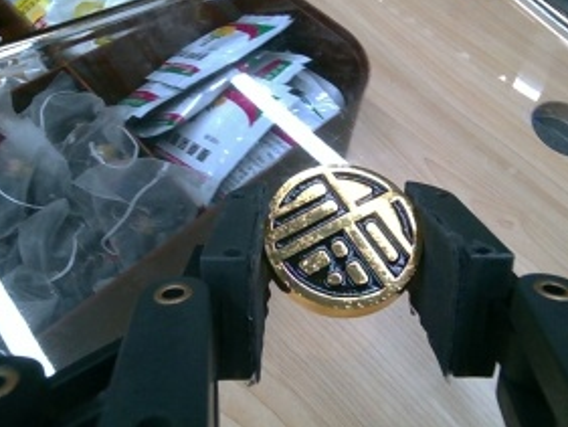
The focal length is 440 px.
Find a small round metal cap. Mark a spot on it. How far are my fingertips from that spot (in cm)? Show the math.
Where the fingertips would meet: at (333, 211), depth ≈ 11.2 cm
Small round metal cap: at (342, 241), depth ≈ 9.3 cm
Ahead = object depth − fingertip depth = 9.3 − 11.2 = -1.9 cm
Right of the fingertips ≈ 0.0 cm
Down from the fingertips ≈ 0.5 cm
Distance = √(ahead² + right² + down²) = √((-1.9)² + 0.0² + 0.5²) = 2.0 cm
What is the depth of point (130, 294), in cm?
17.2
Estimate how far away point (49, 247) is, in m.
0.183
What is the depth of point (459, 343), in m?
0.076
